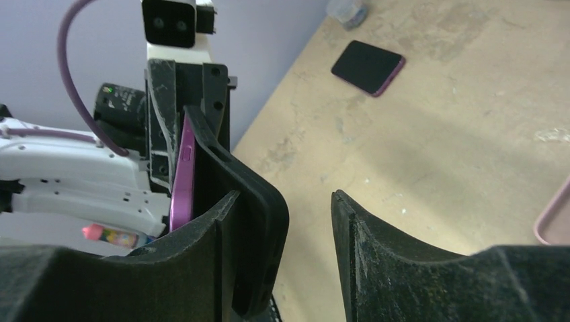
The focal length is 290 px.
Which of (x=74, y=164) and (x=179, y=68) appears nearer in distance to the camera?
(x=179, y=68)

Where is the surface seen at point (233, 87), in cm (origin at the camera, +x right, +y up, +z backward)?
(-5.3, 7.3, -27.1)

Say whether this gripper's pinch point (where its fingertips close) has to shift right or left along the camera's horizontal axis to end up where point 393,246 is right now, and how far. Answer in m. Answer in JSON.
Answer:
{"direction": "right", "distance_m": 0.029}

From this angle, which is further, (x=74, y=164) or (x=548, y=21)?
(x=74, y=164)

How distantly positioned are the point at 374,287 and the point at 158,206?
45.8 cm

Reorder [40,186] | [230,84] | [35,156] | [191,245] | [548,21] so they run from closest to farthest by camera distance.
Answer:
[191,245] → [230,84] → [548,21] → [35,156] → [40,186]

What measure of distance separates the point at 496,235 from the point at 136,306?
0.972ft

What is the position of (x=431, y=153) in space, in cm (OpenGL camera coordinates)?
(16.2, 1.4, -33.5)

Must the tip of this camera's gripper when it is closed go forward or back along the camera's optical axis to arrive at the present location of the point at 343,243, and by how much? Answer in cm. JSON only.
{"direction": "back", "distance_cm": 3.6}

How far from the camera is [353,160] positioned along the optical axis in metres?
0.424

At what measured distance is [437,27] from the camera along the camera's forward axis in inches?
15.70

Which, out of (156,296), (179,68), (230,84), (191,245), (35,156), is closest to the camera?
(156,296)

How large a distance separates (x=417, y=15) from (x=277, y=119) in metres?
0.328

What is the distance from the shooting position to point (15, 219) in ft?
2.481

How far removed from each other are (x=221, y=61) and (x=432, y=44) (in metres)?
0.455

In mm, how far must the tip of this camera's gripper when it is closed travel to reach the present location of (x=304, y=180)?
343

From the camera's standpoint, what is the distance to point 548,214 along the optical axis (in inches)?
9.11

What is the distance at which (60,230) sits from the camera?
80.8 centimetres

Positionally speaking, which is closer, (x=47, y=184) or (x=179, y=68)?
(x=179, y=68)

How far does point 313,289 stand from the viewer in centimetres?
38.7

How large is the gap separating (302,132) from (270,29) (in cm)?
28.8

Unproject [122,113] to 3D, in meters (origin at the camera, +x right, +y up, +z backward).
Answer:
(-0.172, 0.054, -0.297)

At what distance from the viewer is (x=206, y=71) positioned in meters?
0.241

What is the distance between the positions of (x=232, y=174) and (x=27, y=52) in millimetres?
667

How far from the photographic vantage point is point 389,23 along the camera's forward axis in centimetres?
48.1

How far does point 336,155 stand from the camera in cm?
45.5

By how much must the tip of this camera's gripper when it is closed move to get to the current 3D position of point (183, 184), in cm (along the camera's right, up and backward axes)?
(-4.7, 0.7, 1.8)
